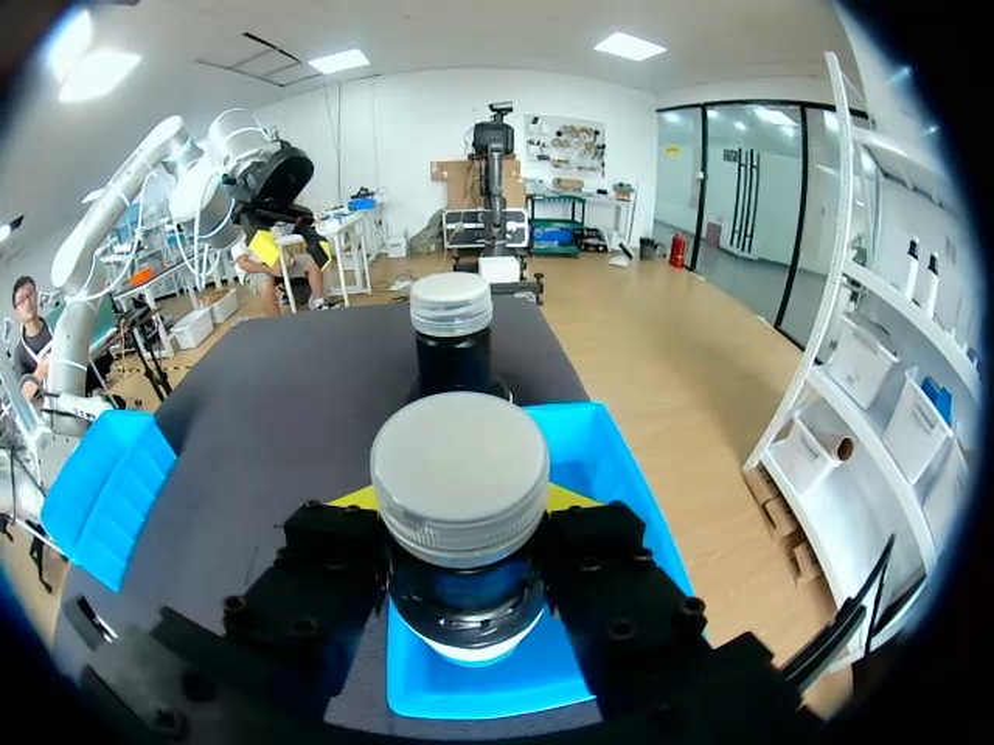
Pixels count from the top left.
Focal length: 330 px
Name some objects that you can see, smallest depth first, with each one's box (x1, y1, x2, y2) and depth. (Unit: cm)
white table: [315, 211, 373, 307], 226.2 cm
white storage bin: [210, 289, 238, 324], 257.2 cm
red fire extinguisher: [669, 233, 686, 269], 333.8 cm
cardboard box: [432, 157, 525, 210], 345.6 cm
white pegboard: [519, 113, 606, 178], 347.6 cm
white storage bin: [385, 237, 407, 258], 381.3 cm

